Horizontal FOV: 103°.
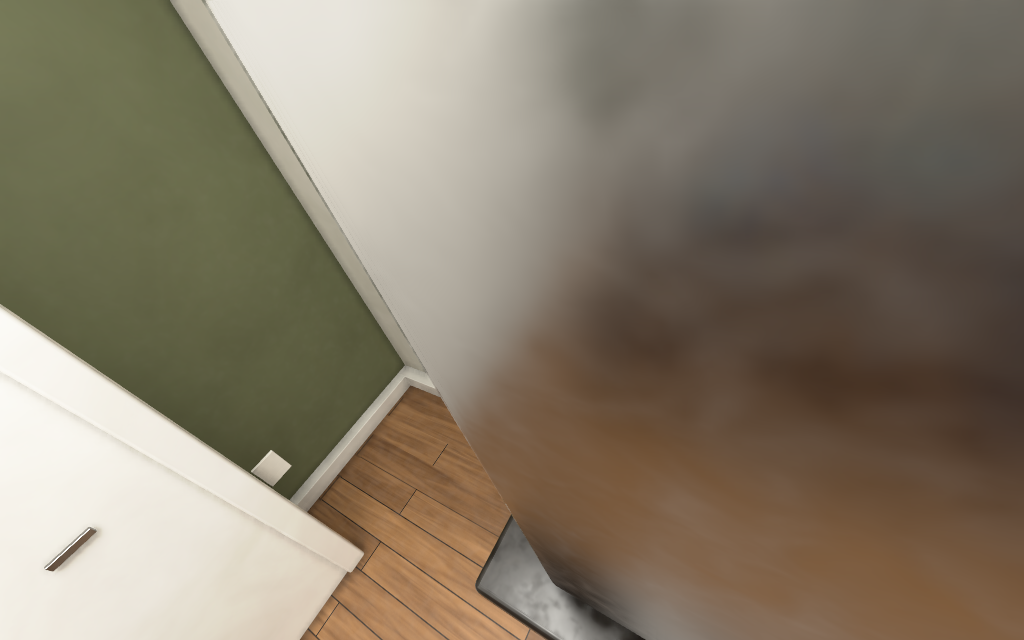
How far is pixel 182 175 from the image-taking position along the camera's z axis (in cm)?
139.0

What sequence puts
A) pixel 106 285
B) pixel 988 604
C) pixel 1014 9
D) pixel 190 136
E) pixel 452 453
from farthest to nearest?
pixel 452 453
pixel 190 136
pixel 106 285
pixel 988 604
pixel 1014 9

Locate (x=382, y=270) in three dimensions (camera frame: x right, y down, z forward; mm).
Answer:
(-80, -30, 253)

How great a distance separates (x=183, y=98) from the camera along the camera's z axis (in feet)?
4.43

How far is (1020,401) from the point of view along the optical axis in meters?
0.12

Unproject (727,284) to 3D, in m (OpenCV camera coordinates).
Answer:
(0.072, -0.012, 0.137)

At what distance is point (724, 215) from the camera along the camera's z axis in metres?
0.12

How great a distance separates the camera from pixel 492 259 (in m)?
0.19

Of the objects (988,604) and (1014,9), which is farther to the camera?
(988,604)

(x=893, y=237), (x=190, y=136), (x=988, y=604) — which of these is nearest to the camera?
(x=893, y=237)

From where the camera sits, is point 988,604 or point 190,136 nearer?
point 988,604

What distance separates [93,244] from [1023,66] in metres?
1.80

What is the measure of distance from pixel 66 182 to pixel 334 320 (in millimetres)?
1009

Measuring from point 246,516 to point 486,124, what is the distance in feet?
5.37

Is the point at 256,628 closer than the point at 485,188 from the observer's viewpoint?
No

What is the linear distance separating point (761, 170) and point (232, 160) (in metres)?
1.85

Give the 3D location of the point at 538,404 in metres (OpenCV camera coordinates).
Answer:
(0.018, 0.056, 0.273)

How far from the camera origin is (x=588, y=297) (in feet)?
0.58

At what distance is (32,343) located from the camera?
2.781ft

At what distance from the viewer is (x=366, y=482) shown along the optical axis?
2.08 m

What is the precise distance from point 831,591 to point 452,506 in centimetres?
184.1

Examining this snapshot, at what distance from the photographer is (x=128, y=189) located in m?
1.28

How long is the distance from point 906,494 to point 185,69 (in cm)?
191.0
